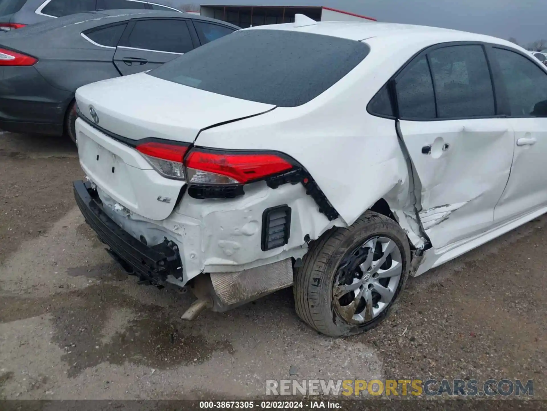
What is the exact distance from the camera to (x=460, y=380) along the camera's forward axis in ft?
7.70

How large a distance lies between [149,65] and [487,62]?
3.70 m

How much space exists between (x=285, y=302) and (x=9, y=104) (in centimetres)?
365

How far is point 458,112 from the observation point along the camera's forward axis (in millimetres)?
2617

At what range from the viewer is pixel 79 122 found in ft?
8.21

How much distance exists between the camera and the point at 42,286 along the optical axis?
283 centimetres

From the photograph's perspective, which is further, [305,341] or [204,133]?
[305,341]

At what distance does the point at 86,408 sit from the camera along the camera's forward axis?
2039mm

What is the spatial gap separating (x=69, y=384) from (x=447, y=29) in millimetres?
3014

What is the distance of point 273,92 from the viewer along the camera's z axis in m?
2.14

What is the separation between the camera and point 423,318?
278 centimetres

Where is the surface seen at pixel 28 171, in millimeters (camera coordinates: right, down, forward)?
(-2534, -349, 4566)

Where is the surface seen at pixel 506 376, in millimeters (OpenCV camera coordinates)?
(1264, 924, 2395)

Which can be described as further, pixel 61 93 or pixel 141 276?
pixel 61 93

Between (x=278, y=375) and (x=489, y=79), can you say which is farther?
(x=489, y=79)

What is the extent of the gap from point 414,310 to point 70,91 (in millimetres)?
4025

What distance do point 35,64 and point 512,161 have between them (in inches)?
176

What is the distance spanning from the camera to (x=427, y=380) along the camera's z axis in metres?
2.33

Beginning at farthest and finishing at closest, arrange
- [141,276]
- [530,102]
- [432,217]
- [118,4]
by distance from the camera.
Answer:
[118,4], [530,102], [432,217], [141,276]

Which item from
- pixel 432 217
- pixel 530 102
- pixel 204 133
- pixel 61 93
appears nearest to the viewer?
pixel 204 133

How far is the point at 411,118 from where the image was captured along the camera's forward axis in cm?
237

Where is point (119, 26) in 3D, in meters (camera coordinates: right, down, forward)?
(-1.75, -2.03, 5.02)

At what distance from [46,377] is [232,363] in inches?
36.0
